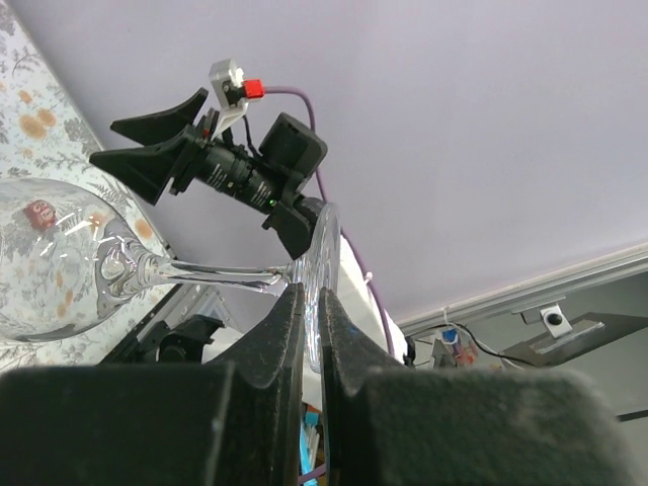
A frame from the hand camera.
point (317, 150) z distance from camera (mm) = 458
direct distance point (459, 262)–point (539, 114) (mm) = 296
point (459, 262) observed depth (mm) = 781
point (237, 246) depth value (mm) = 843
